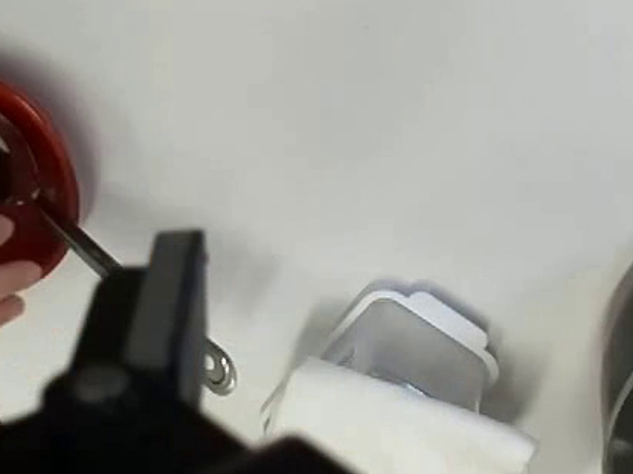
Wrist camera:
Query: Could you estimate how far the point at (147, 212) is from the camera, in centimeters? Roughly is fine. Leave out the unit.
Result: 75
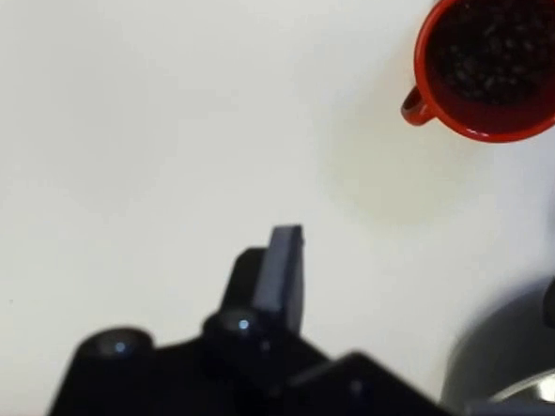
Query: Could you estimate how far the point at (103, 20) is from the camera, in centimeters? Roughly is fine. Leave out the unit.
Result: 48
